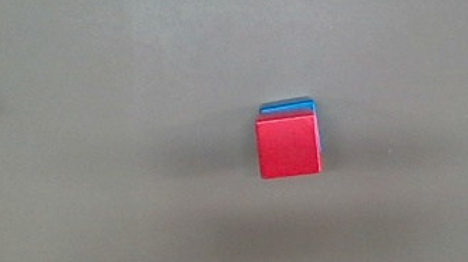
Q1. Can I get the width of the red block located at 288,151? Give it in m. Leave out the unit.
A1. 0.050

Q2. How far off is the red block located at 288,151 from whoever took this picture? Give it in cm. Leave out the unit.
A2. 44.4

